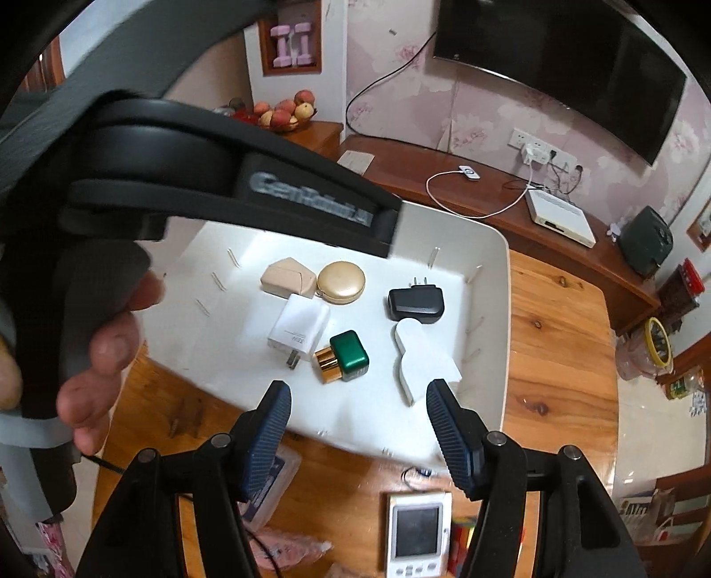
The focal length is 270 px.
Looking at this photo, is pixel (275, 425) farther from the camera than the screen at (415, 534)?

No

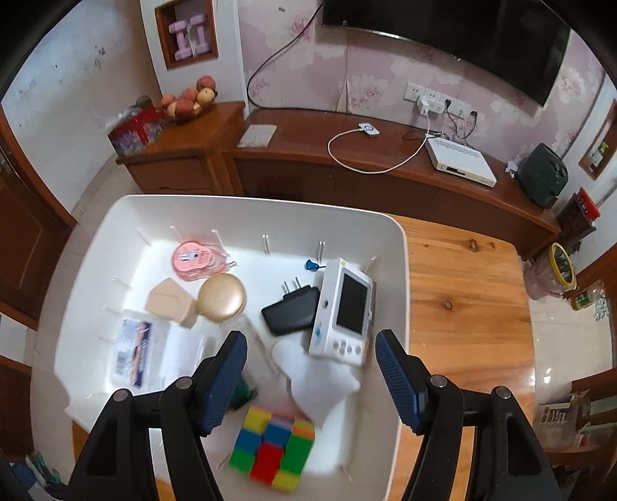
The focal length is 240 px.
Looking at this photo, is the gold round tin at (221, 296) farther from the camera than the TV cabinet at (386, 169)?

No

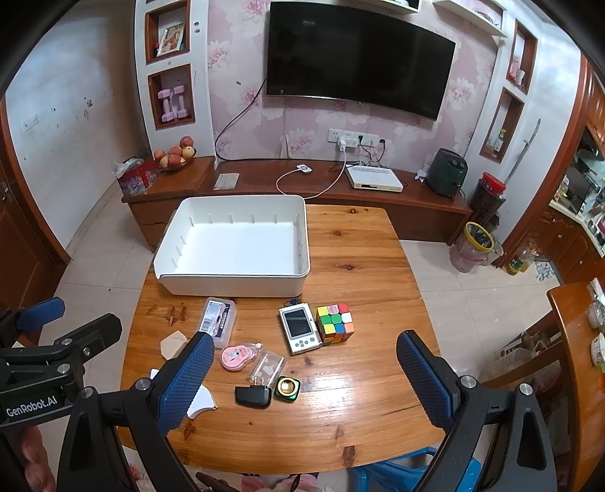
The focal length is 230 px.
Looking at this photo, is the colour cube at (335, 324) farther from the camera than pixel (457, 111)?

No

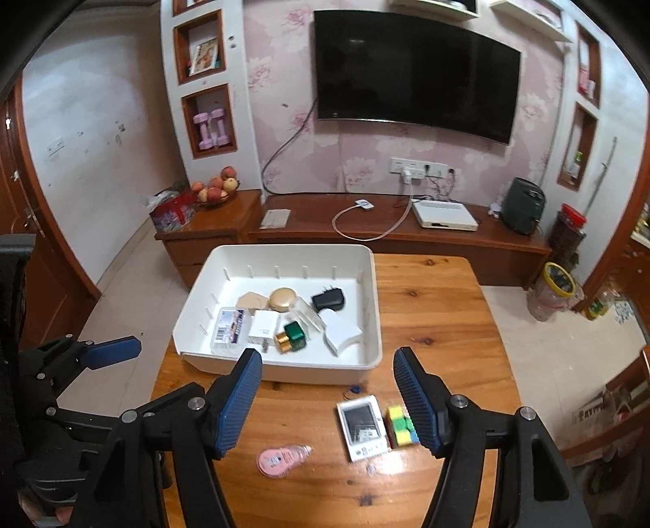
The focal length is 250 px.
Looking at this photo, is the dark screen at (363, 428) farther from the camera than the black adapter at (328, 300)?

No

